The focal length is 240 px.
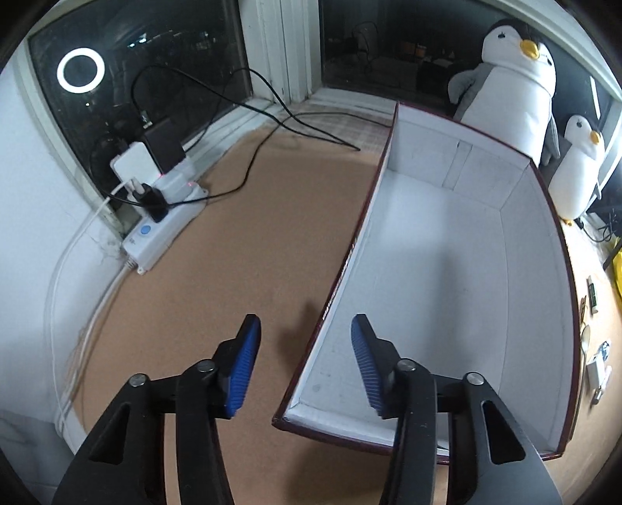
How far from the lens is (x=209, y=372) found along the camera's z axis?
0.071 metres

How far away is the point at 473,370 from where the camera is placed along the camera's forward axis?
164 mm

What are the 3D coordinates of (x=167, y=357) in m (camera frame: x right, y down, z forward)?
(-0.133, 0.095, 0.187)

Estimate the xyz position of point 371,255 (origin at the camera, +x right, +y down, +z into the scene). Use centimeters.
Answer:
(6.3, -0.3, 23.2)

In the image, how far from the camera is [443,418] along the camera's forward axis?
0.469ft

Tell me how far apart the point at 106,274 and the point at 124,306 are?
50 mm

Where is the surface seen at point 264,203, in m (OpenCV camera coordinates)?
(-0.050, -0.066, 0.279)

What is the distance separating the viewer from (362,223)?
13.3 centimetres

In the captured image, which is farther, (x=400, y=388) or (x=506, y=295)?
(x=506, y=295)

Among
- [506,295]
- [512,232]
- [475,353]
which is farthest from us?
[512,232]

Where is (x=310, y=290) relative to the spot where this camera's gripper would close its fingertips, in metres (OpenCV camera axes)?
(0.004, -0.005, 0.088)

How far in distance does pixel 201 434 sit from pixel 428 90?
28.39 inches

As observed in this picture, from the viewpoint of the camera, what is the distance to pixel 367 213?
14.0 centimetres

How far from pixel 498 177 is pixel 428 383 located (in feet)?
1.006

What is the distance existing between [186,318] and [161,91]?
0.315 meters

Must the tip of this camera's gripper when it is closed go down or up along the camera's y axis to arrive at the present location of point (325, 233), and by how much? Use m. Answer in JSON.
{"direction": "up", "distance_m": 0.061}

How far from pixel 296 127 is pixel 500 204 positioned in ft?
1.166

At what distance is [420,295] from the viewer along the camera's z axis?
0.207 metres

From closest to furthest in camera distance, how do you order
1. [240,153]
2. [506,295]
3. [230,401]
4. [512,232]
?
[230,401] → [506,295] → [512,232] → [240,153]

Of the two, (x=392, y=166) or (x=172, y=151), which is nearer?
(x=172, y=151)

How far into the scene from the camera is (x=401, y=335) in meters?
0.190

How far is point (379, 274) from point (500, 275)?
15.4 centimetres

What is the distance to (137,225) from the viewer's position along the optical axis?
247 mm

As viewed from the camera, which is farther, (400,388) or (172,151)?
(172,151)

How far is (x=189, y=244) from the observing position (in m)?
0.254

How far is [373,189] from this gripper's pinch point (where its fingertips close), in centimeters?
9.2

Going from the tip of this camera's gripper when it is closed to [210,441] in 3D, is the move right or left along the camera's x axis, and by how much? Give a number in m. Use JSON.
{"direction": "left", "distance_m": 0.025}
